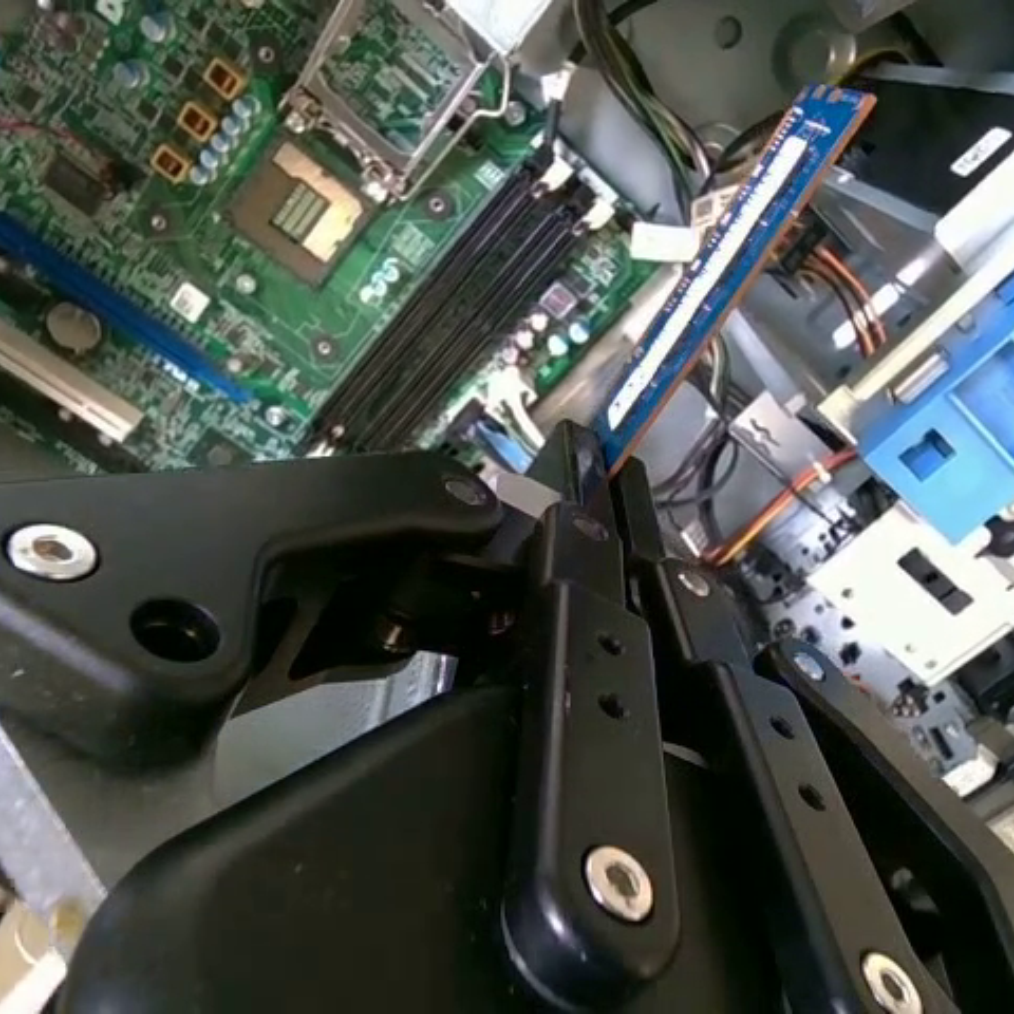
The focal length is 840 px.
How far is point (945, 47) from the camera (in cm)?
25.3
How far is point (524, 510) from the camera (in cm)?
13.0
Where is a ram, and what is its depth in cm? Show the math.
Position in the image: (725, 267)
Edge pixels: (601, 441), (841, 92)
Apparent size = √((841 − 601)² + (441 − 92)²) = 424 px
Real size ≈ 7.1 cm
Distance = focal length × real size / apparent size = 840 × 7.1 / 424 = 14.1 cm
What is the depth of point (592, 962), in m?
0.058
